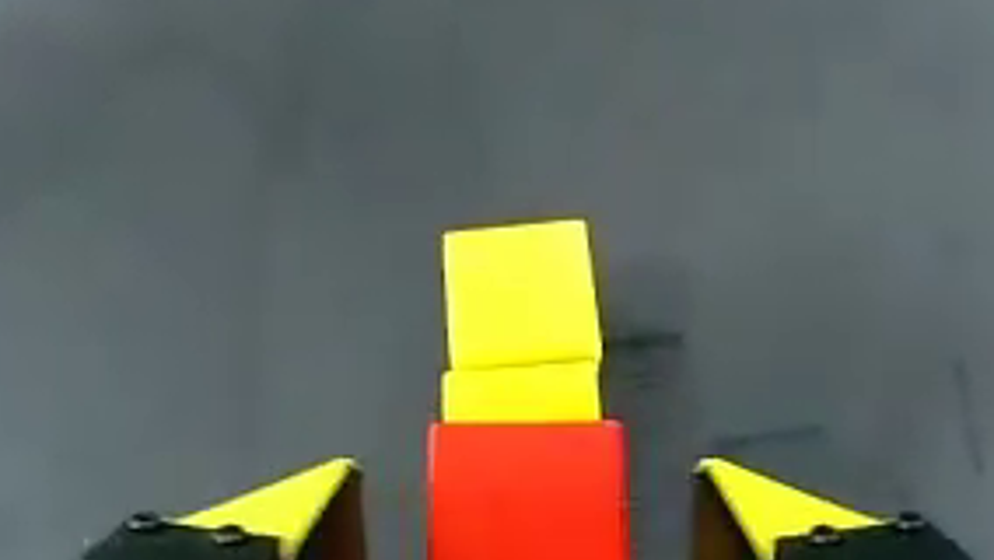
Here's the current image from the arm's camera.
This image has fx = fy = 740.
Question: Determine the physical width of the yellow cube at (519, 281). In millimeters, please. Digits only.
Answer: 30

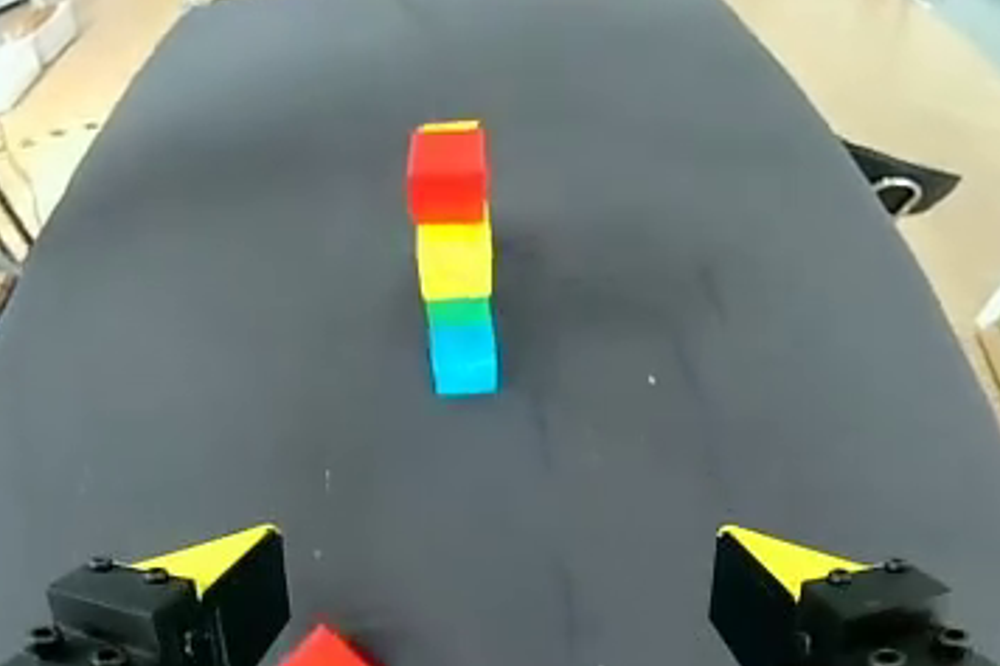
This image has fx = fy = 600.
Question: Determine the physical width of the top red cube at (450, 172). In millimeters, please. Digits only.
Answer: 30

